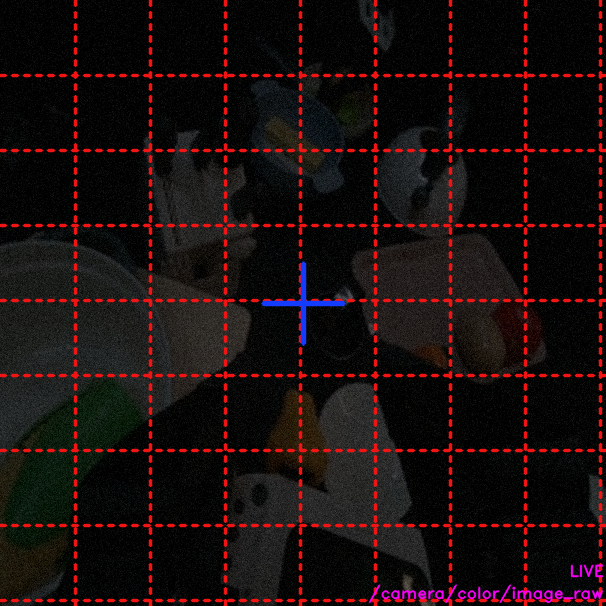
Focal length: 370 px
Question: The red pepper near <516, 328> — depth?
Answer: about 37.6 cm

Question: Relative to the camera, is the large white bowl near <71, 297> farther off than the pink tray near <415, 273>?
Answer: nope

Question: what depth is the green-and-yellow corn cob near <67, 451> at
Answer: about 15.4 cm

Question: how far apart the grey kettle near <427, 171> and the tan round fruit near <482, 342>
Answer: about 16.4 cm

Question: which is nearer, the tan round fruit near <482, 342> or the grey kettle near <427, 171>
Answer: the tan round fruit

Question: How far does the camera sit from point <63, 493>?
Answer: about 15.0 cm

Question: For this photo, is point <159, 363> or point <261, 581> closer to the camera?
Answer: point <159, 363>

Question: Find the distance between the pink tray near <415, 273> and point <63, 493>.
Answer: about 38.3 cm

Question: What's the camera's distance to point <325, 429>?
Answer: about 33.0 cm

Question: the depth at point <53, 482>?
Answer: about 15.0 cm

